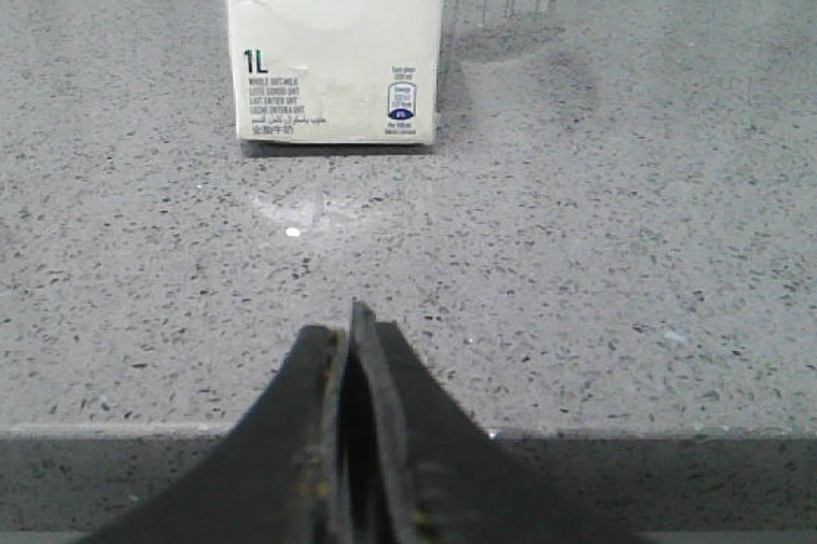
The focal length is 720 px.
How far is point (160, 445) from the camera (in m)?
0.168
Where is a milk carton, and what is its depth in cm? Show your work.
Pixel: (335, 18)
Edge pixels: (226, 14), (443, 14)
Size in pixels = 443 - 226 = 217 px
Physical size ≈ 7.4 cm
Depth = focal length * physical size / size in pixels = 720 * 7.4 / 217 = 24.6 cm
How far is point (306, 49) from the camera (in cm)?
25.2
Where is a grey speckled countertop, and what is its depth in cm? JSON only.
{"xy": [64, 251], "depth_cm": 22.5}
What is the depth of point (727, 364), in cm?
18.5
